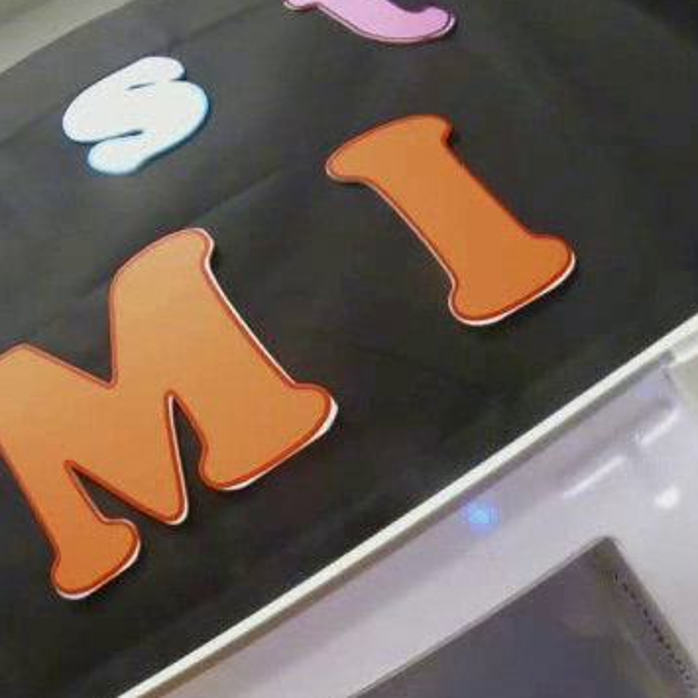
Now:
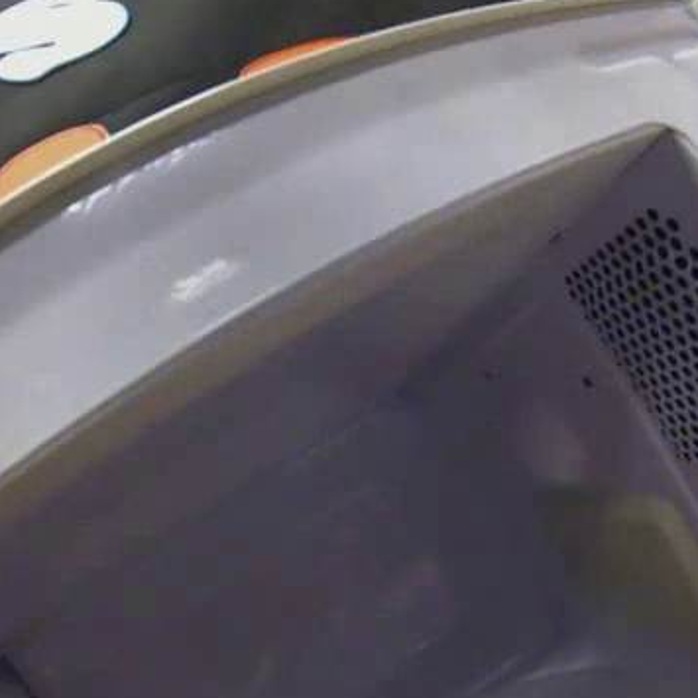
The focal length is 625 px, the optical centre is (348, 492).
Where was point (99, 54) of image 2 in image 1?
[188, 143]
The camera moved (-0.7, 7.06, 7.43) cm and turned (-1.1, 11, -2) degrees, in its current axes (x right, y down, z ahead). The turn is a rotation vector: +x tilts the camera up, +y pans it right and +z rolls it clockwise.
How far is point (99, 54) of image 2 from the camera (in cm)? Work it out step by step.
In image 1: (188, 143)
Lens distortion: too large to triangulate
Depth by eye ≈ 49.9 cm
